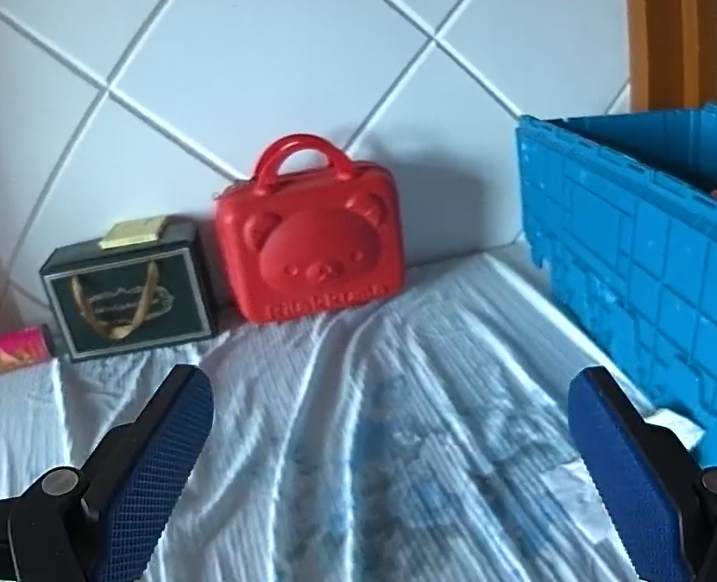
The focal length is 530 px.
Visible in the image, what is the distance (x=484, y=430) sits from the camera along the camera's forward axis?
0.597m

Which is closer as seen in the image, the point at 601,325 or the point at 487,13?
the point at 601,325

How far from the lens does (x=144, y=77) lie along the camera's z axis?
78.0 centimetres

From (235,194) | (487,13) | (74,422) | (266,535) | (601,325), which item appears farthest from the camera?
(487,13)

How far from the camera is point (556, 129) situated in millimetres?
645

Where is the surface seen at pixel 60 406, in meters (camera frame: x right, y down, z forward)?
(-0.453, 0.187, 0.710)

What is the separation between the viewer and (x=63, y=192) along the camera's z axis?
0.824 m

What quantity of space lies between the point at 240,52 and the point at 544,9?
58.5cm

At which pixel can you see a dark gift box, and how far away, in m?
[131,299], 0.798 m

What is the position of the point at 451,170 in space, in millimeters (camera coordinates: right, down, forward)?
(177, -228, 981)

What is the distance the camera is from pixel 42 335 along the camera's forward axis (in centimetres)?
80.8

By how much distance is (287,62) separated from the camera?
828 millimetres

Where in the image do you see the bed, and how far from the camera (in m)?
(315,500), 0.538 m

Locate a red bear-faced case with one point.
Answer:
(308, 246)

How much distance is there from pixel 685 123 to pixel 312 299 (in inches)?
28.23

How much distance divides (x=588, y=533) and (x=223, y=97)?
81.1cm

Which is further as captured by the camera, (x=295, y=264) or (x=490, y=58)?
(x=490, y=58)

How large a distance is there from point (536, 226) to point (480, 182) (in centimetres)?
27.5

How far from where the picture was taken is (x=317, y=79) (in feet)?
2.797

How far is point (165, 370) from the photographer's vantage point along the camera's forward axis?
0.793 m
